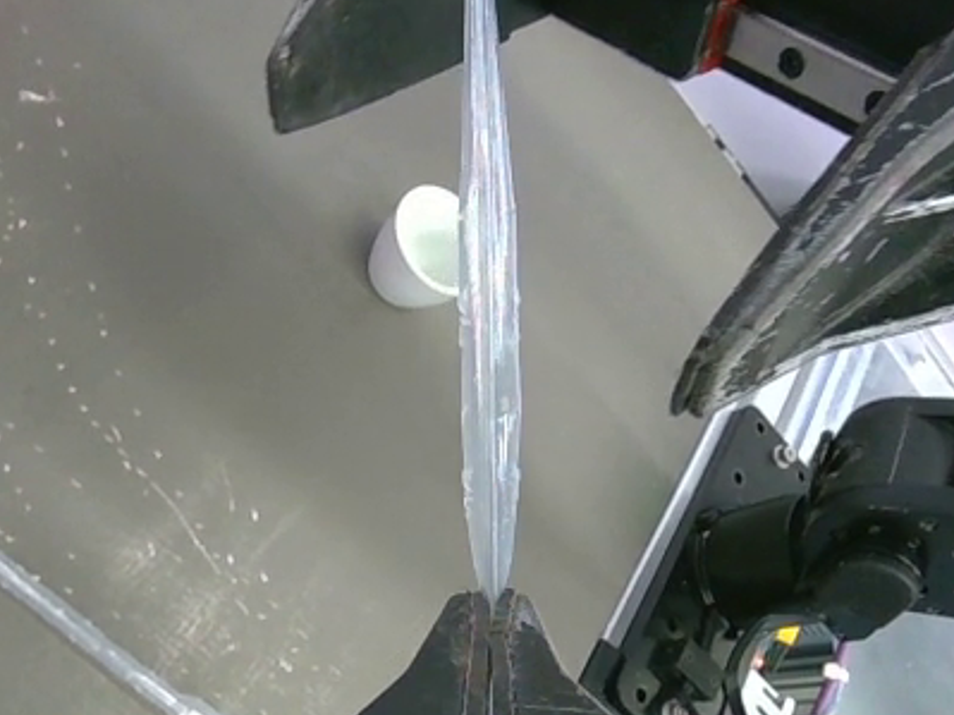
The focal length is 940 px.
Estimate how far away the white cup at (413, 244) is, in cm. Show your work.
Actual span: about 4.6 cm
Endpoints: (413, 190), (413, 307)
Apparent span = 307 - 190 = 117 px
Distance from the camera = focal length * actual span / apparent span = 940 * 4.6 / 117 = 37.0 cm
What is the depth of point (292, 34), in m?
0.158
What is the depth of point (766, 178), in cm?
64.1
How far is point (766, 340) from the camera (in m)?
0.128
